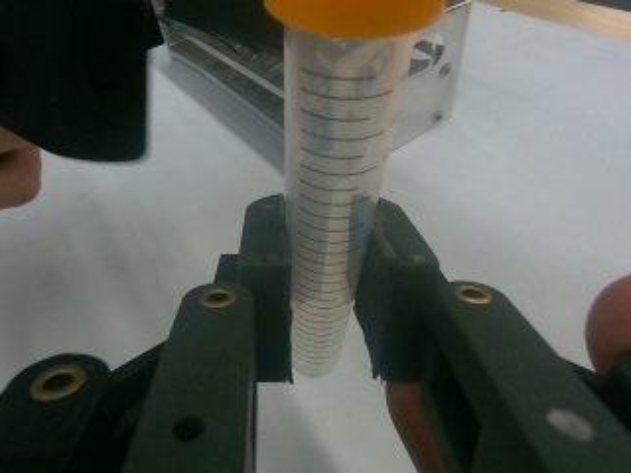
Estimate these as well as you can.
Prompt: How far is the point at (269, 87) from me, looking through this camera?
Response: approx. 0.258 metres

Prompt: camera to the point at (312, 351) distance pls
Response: approx. 0.106 metres

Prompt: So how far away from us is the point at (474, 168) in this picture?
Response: approx. 0.254 metres

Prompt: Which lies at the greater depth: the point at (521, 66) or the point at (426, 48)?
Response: the point at (521, 66)

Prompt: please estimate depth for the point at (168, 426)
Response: approx. 0.048 metres

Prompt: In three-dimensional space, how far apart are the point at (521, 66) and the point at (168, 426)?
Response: approx. 0.358 metres

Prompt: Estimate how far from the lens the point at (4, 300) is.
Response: approx. 0.212 metres

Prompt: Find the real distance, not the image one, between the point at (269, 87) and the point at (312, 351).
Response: approx. 0.194 metres

